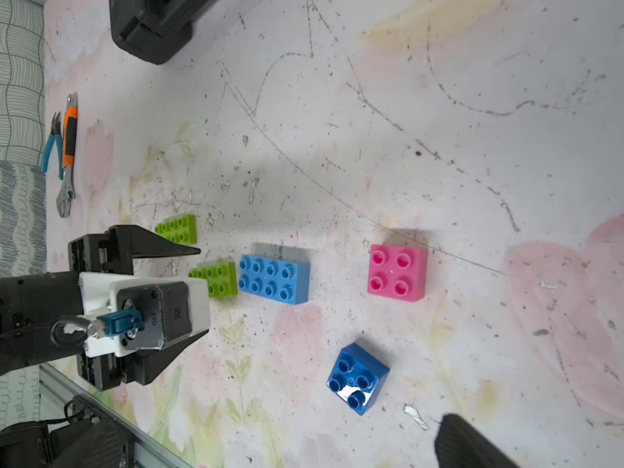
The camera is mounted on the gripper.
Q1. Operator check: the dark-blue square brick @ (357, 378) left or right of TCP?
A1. right

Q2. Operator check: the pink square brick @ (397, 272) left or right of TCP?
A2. right

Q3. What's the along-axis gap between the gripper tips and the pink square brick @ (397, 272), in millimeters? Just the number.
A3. 122

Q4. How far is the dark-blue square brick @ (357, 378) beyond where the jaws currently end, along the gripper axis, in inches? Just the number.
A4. 4.1

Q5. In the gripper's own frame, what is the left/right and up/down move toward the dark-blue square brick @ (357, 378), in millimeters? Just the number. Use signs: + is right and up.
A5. (57, -90)

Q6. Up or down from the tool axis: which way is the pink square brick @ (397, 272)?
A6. down

